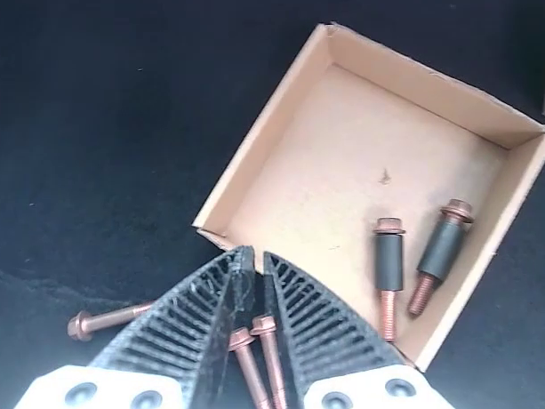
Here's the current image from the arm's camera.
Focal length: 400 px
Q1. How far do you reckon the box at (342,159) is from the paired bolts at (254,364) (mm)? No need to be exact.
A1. It comes to 149 millimetres.

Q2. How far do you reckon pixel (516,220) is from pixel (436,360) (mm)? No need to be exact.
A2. It comes to 104 millimetres.

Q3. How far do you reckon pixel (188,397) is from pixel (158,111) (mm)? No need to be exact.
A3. It comes to 266 millimetres.

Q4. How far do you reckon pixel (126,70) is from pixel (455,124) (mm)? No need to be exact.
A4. It comes to 249 millimetres.

